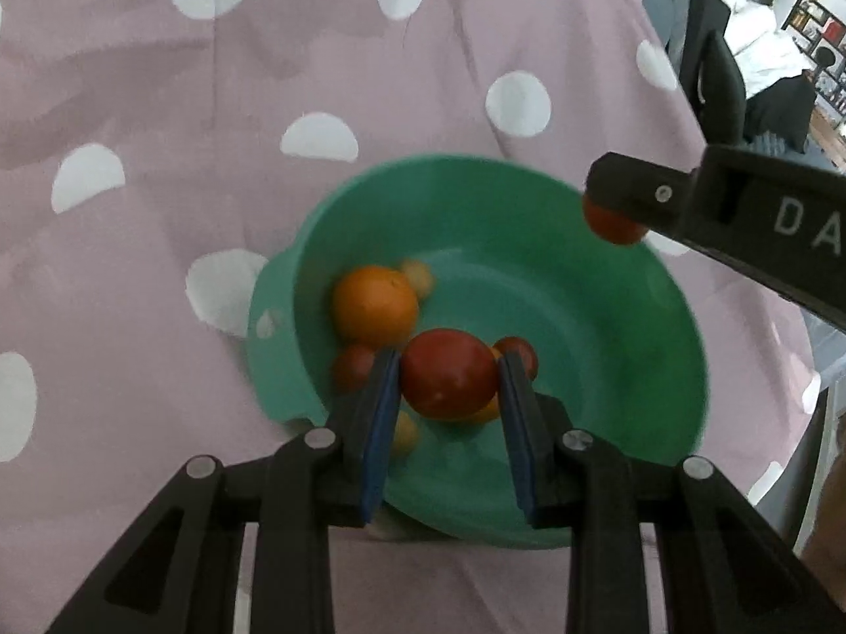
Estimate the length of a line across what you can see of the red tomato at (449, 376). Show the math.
Physical size ≈ 2.8 cm
Opposite edges: (449, 329), (449, 421)
Apparent size = 421 - 329 = 92 px
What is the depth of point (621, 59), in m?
0.372
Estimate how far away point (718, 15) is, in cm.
69.3
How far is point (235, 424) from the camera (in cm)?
14.9
